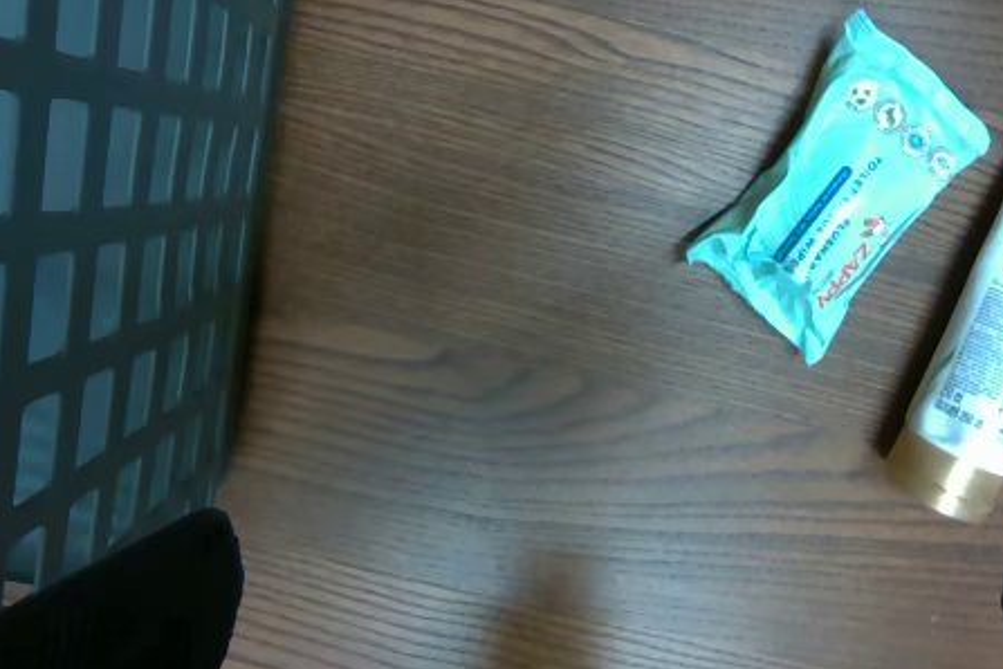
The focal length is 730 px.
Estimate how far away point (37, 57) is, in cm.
15.8
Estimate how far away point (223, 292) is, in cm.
28.2
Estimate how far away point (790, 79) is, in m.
0.330
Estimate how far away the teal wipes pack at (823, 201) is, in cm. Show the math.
Real size ≈ 12.3 cm
Edges: (747, 299), (928, 70)
Apparent size = √((928 − 747)² + (299 − 70)²) = 292 px
Distance = focal length × real size / apparent size = 730 × 12.3 / 292 = 30.8 cm
